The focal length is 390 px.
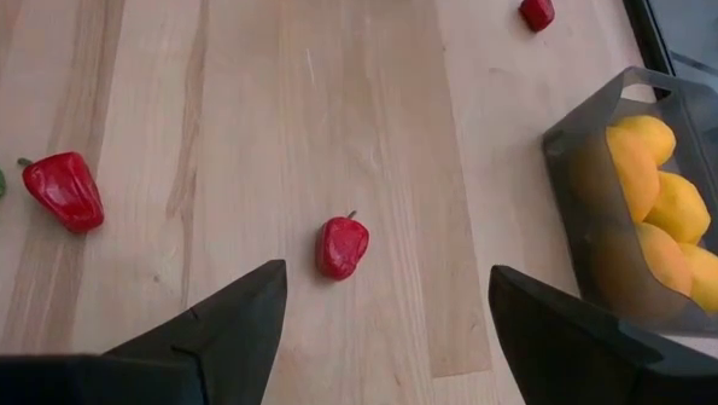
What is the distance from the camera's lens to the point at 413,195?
10.84 inches

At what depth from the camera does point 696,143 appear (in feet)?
1.140

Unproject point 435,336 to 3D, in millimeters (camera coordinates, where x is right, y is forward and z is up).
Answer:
(48, 247, -85)

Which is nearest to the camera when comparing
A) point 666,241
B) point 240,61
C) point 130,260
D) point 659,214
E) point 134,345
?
point 134,345

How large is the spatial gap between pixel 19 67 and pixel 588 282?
394 millimetres

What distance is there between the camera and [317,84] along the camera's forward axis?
274 millimetres

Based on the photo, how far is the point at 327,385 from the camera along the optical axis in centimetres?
21.1

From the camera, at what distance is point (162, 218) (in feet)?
0.672

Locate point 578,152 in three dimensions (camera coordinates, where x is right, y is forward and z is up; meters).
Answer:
(0.176, 0.313, 0.040)

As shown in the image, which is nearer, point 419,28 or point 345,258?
point 345,258

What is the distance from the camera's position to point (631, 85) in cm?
31.3

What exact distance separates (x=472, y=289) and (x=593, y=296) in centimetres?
10.9

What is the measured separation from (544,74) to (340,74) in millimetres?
224

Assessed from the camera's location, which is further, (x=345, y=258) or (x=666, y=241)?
(x=666, y=241)

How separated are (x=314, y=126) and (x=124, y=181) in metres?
0.117

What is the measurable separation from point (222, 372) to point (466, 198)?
0.254m

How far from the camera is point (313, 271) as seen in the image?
0.750 ft

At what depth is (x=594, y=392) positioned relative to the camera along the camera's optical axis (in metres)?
0.066

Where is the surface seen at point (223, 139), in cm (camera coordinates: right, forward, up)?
(-8.1, 23.3, 3.7)

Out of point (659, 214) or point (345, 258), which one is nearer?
point (345, 258)

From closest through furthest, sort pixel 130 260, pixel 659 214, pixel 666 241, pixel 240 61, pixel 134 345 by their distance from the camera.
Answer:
pixel 134 345
pixel 130 260
pixel 240 61
pixel 666 241
pixel 659 214

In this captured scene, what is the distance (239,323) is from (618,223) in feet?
0.974

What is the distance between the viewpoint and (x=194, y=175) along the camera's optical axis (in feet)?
0.719
